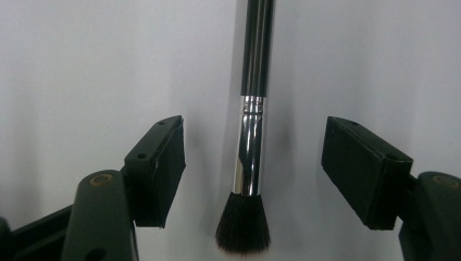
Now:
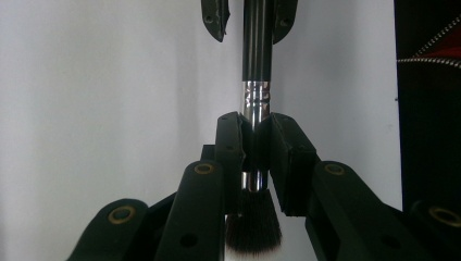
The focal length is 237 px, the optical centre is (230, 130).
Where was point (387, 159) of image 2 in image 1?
out of view
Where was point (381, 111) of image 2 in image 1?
out of view
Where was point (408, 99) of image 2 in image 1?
out of view
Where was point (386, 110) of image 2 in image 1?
out of view
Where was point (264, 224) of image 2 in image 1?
on the gripper
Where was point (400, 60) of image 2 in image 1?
out of view
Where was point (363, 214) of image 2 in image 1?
on the gripper
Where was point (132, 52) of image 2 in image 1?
out of view
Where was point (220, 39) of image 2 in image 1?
moved
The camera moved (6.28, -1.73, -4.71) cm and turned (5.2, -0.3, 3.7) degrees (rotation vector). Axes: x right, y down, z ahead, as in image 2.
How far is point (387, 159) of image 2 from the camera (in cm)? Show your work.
In image 1: out of view, so can't triangulate
Depth ≈ 16.8 cm
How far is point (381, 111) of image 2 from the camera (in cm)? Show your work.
In image 1: out of view, so can't triangulate
Depth ≈ 16.7 cm
